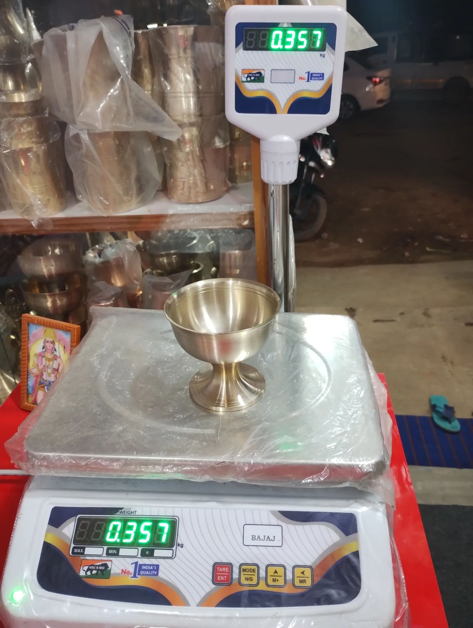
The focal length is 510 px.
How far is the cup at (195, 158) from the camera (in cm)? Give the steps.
Endpoints: (199, 117), (199, 203)
Actual span ≈ 14.4 cm
Span in pixels = 203 - 117 = 86 px
Depth = focal length × actual span / span in pixels = 510 × 14.4 / 86 = 85.4 cm
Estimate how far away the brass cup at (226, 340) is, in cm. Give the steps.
Endpoints: (221, 278), (221, 412)
Actual span ≈ 12.6 cm
Span in pixels = 412 - 278 = 134 px
Depth = focal length × actual span / span in pixels = 510 × 12.6 / 134 = 48.0 cm
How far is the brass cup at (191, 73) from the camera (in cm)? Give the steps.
Endpoints: (186, 25), (186, 121)
Actual span ≈ 14.9 cm
Span in pixels = 121 - 25 = 96 px
Depth = focal length × actual span / span in pixels = 510 × 14.9 / 96 = 79.2 cm
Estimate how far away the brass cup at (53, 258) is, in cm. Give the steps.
Endpoints: (18, 265), (80, 249)
Actual span ≈ 11.6 cm
Span in pixels = √((80 - 18)² + (265 - 249)²) = 64 px
Depth = focal length × actual span / span in pixels = 510 × 11.6 / 64 = 92.4 cm
